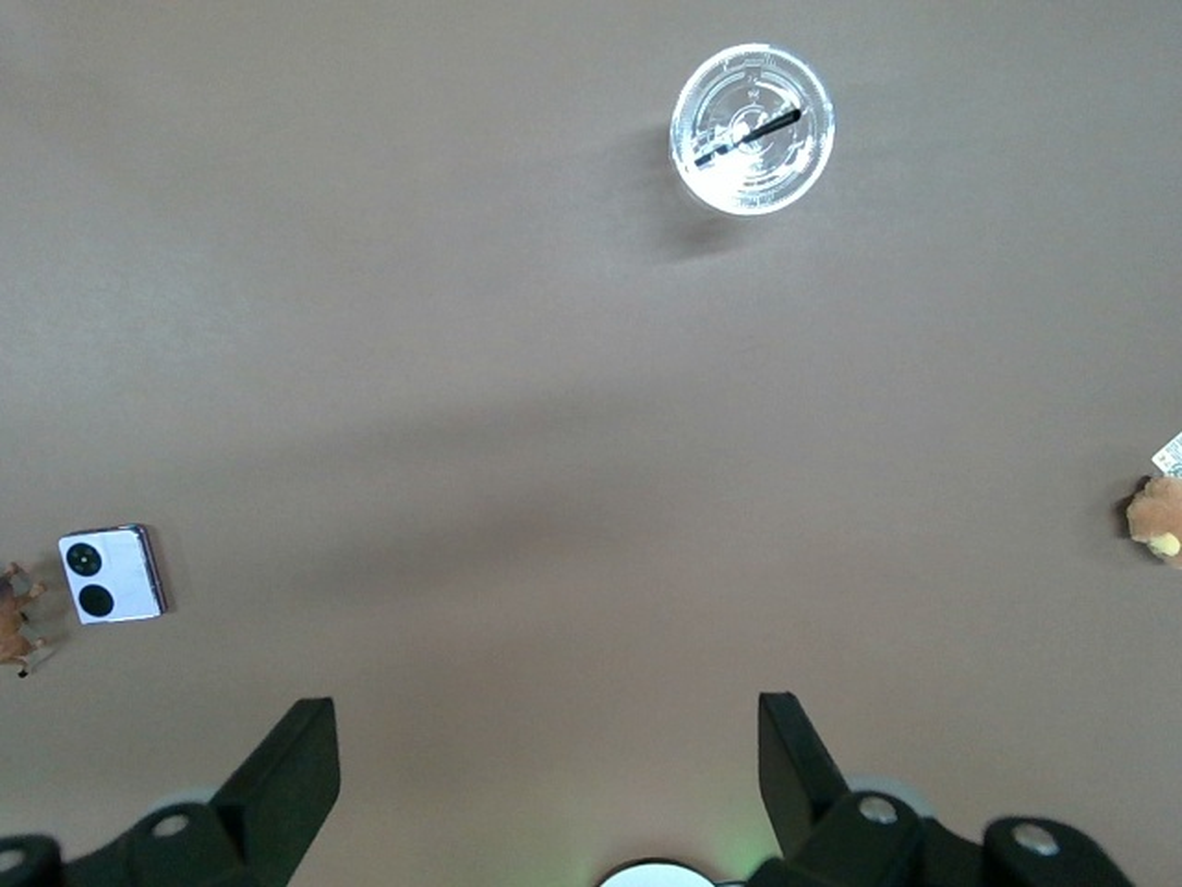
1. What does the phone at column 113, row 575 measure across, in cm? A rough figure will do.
~8 centimetres.
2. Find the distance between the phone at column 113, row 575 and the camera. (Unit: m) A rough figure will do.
~0.63 metres.
